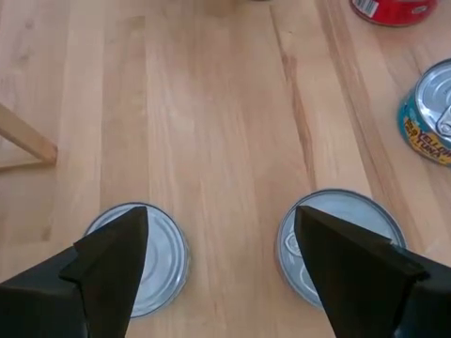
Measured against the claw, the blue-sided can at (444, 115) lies right.
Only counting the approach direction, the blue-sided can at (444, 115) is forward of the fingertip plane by 13.7 centimetres.
